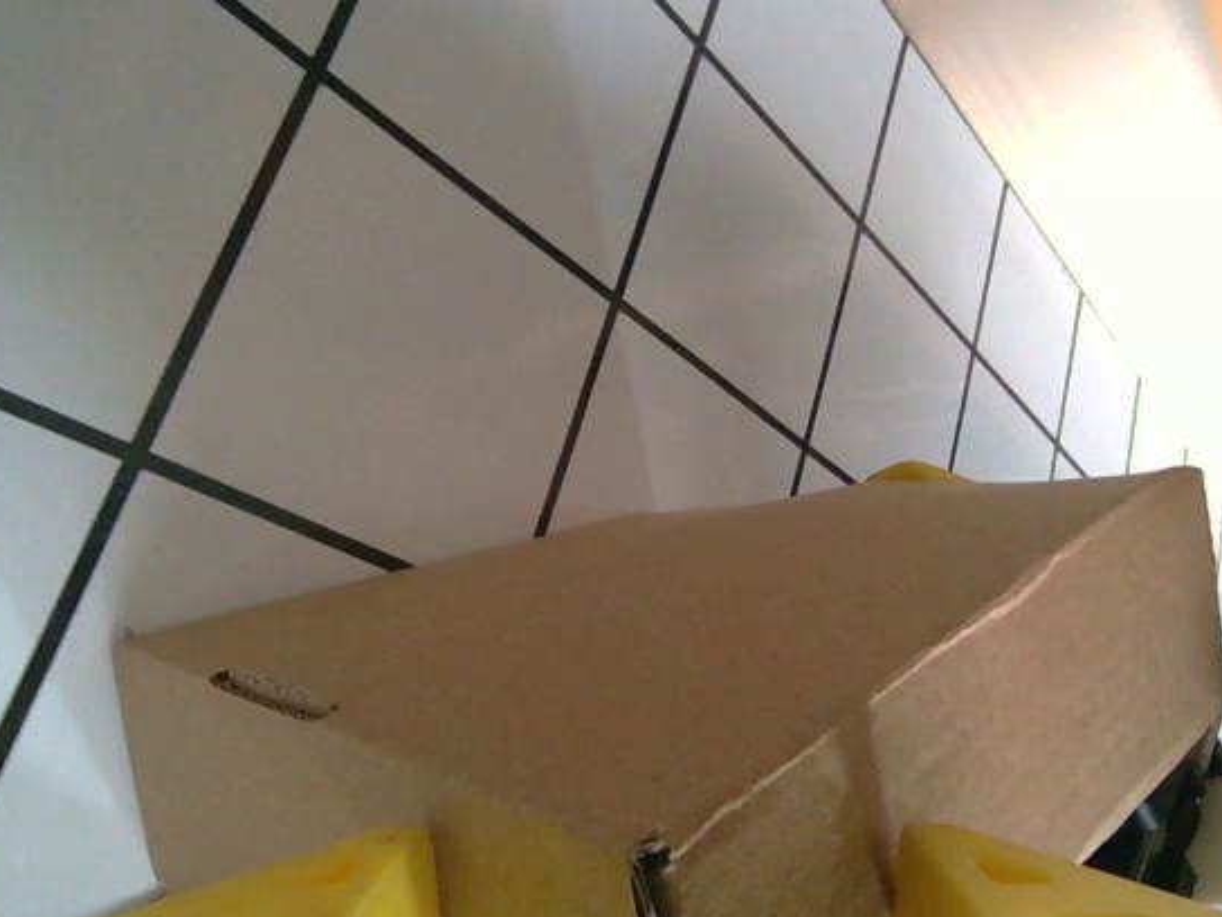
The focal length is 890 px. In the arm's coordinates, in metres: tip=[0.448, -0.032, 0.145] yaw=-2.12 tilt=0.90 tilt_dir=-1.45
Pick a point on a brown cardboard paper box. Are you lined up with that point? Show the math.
Brown cardboard paper box: pixel (668, 729)
Where the gripper would land if lowered straight down: (660, 868)
Offset right in the picture ~ 0.000 m
Offset up in the picture ~ 0.015 m
Picture right, in the arm's axes = (cos(yaw), sin(yaw)) = (cos(-2.12), sin(-2.12)) = (-0.522, -0.853)
Picture up, in the arm's axes = (-sin(yaw), cos(yaw)) = (0.853, -0.522)
Move = offset right * picture right + offset up * picture up = 0.000 * (-0.522, -0.853) + 0.015 * (0.853, -0.522) = (0.013, -0.008) m
Target = tip + move = (0.448, -0.032) + (0.013, -0.008) = (0.461, -0.040) m
Distance to move = sqrt(0.013**2 + (-0.008)**2) = 0.015 m
Lined up (within 0.02 m)? 0.015 < 0.02, so yes
